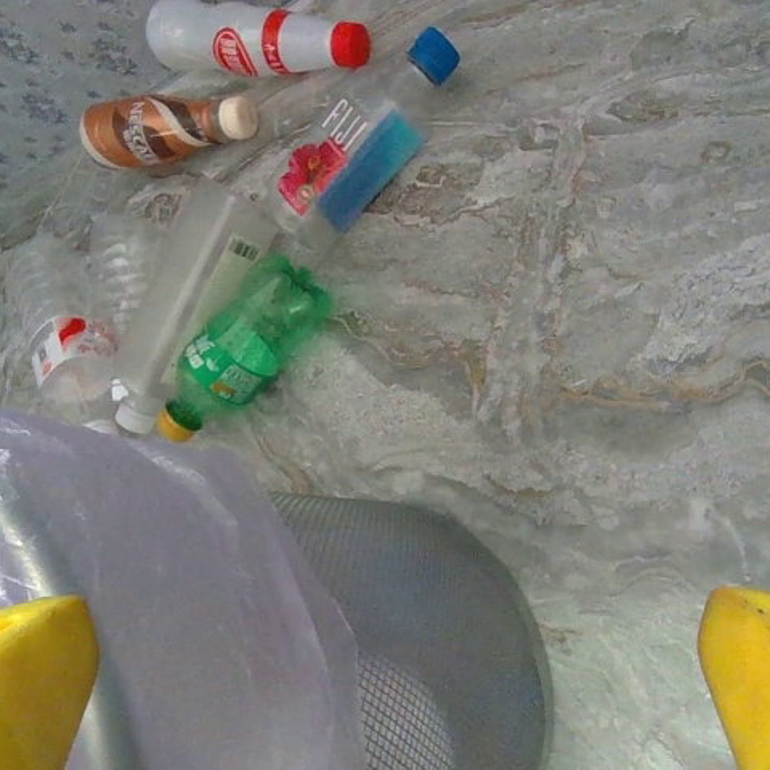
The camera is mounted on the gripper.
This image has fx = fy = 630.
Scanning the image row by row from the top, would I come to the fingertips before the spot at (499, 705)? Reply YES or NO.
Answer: YES.
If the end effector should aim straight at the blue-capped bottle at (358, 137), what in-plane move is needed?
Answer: 2.1 centimetres to the left / 4.5 centimetres up.
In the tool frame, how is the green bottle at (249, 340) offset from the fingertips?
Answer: 9.7 centimetres to the left / 8.3 centimetres down / 33.1 centimetres forward.
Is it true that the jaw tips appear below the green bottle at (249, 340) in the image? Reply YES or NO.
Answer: YES.
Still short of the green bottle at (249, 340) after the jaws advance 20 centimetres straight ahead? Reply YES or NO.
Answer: YES.
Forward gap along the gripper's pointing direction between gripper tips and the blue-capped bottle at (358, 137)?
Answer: Roughly 36.2 centimetres.
